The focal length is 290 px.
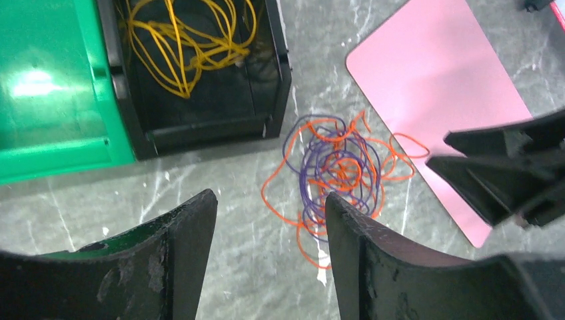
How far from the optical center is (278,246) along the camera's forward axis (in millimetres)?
294

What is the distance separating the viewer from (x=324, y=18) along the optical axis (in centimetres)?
31.5

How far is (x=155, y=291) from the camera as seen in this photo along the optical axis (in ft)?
0.253

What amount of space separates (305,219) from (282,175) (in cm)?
5.3

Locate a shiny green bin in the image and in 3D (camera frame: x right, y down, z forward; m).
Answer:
[53,80], at (-0.184, -0.066, 0.229)

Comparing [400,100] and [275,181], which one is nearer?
[275,181]

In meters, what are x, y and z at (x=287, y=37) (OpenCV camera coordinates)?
(0.006, -0.130, 0.300)

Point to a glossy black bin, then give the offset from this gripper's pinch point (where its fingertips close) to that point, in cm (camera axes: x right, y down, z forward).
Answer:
(276, 100), offset (0.2, -6.6, 7.9)

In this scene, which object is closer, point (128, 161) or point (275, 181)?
point (128, 161)

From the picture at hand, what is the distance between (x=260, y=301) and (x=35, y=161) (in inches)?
8.74

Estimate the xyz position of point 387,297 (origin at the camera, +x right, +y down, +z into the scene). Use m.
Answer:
(0.023, 0.030, 0.062)

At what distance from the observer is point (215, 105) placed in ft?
0.894

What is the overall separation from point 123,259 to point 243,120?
0.601ft

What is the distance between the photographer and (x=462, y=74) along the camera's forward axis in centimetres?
38.2

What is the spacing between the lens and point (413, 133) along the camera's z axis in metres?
0.352

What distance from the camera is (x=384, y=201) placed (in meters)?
0.338

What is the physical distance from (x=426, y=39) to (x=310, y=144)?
21.3 centimetres

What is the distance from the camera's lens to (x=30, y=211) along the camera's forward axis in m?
0.225

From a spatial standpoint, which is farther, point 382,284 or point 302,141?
point 302,141
